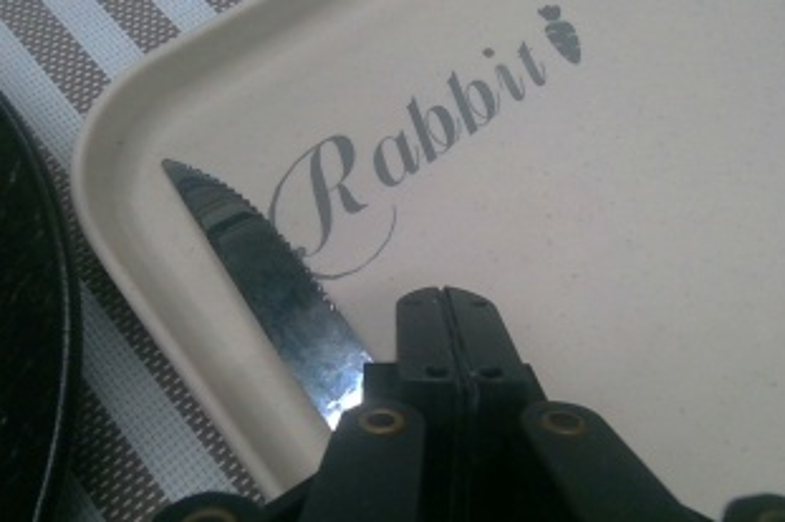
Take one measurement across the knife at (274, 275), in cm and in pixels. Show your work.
Physical size: about 1.5 cm
Edges: (244, 296), (300, 257)
Size in the image = sqrt((300 - 244)^2 + (296 - 257)^2) = 68 px
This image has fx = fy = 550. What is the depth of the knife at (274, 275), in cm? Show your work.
Depth = focal length * physical size / size in the image = 550 * 1.5 / 68 = 12.1 cm
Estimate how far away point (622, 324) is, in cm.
12.0
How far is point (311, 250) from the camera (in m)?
0.123
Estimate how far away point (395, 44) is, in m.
0.143
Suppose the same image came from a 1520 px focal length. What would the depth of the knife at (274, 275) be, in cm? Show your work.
Depth = focal length * physical size / size in the image = 1520 * 1.5 / 68 = 33.5 cm
